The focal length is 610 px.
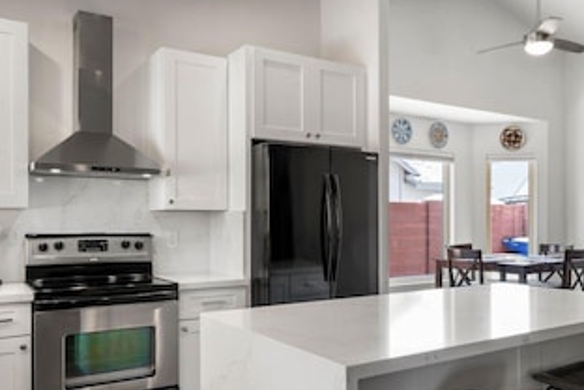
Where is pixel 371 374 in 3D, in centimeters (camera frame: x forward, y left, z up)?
(163, -22, -49)

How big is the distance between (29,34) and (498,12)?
15.9 feet

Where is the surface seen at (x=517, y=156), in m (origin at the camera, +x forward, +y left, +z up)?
(7.11, -2.72, 0.46)

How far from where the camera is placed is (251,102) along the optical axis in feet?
12.9

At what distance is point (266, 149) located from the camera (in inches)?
149

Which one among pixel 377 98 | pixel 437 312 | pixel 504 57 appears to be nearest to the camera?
pixel 437 312

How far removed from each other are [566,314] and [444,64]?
13.9 feet

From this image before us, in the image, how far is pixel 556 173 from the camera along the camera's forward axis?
6.96 metres

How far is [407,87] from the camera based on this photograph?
5.90m

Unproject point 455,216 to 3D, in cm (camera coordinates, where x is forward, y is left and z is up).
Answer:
(721, -200, -27)

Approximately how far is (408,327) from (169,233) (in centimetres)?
252

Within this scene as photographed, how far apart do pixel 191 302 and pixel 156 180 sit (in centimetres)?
87

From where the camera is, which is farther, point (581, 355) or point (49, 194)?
point (49, 194)

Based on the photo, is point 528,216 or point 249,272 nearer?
point 249,272

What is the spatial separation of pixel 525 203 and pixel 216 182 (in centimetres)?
455

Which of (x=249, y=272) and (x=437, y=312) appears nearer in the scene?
(x=437, y=312)

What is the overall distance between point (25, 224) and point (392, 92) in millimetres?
3446

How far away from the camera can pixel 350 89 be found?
4.35m

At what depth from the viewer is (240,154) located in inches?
156

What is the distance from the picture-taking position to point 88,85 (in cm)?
391

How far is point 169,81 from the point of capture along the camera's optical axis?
397cm

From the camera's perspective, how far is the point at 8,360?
320 cm

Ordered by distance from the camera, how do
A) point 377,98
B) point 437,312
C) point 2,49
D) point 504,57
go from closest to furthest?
point 437,312
point 2,49
point 377,98
point 504,57
